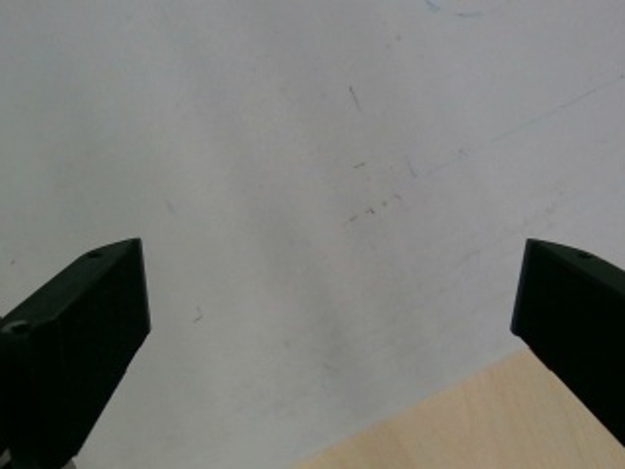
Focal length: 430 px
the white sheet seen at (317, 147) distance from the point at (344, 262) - 70 millimetres
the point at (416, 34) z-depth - 257 millimetres
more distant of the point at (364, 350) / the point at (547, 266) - the point at (364, 350)
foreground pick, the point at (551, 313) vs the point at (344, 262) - the point at (551, 313)
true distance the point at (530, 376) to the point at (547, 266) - 229 millimetres
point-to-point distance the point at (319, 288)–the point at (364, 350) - 46 millimetres
